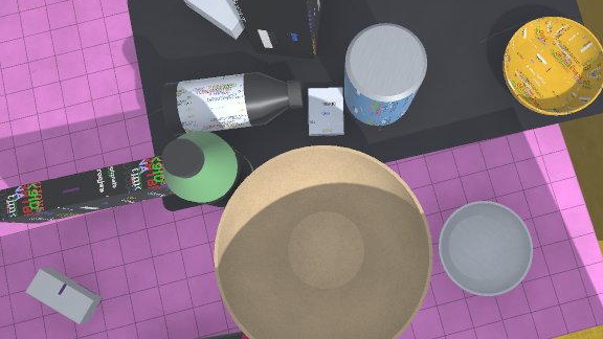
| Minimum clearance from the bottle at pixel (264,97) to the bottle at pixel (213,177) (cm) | 1.8 |
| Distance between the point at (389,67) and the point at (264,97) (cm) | 13.5 |
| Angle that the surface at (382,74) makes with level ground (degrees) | 0 |
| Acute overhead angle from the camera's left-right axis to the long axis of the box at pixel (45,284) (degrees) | 29 |
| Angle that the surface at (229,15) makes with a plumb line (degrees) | 90 |
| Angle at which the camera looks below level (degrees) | 82 |
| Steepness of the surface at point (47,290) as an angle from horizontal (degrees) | 0 |
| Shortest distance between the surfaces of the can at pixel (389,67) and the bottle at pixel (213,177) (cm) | 12.2 |
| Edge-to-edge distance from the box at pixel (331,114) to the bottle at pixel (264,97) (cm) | 0.6 |
